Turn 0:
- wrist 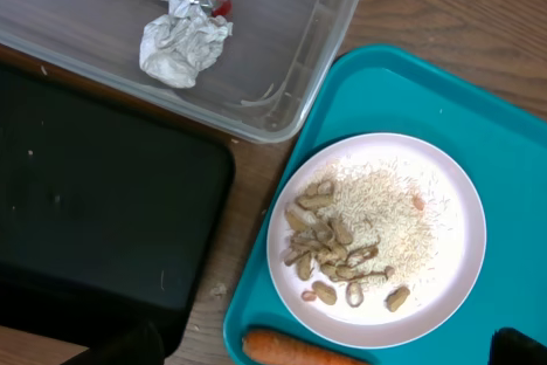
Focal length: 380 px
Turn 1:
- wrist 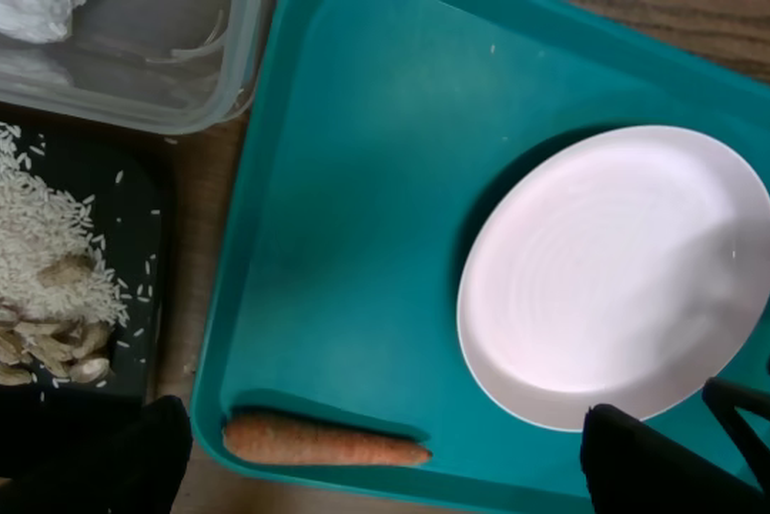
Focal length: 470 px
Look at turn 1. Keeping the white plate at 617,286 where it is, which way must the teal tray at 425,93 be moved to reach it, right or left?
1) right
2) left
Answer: 1
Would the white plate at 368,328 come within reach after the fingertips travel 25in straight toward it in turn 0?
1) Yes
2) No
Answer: 1
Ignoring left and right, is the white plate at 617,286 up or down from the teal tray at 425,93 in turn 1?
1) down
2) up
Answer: 1
